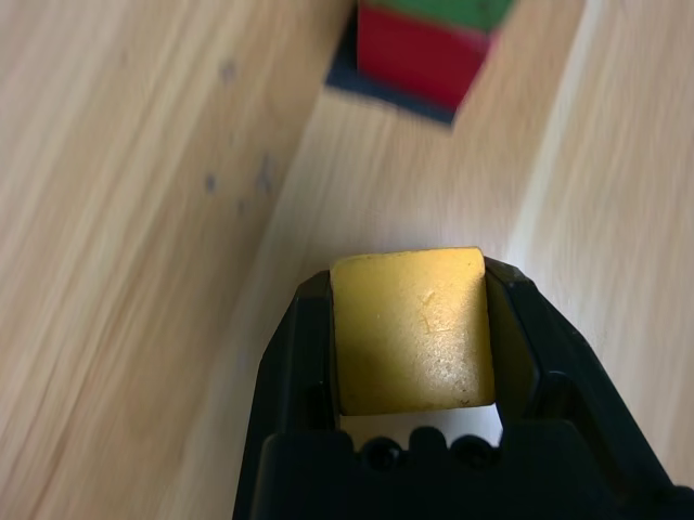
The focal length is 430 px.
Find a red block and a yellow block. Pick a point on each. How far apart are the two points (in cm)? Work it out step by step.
Red block: pixel (427, 60), depth ≈ 13.4 cm
Yellow block: pixel (413, 349), depth ≈ 10.5 cm
Difference in the image plane ≈ 8.5 cm
Depth difference = 13.4 - 10.5 = 2.9 cm
Straight-line distance = √(difference in the image plane² + depth difference²) = √(8.5² + 2.9²) = 9.0 cm
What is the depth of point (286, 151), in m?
0.152
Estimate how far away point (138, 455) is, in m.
0.138
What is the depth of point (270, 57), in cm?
15.6
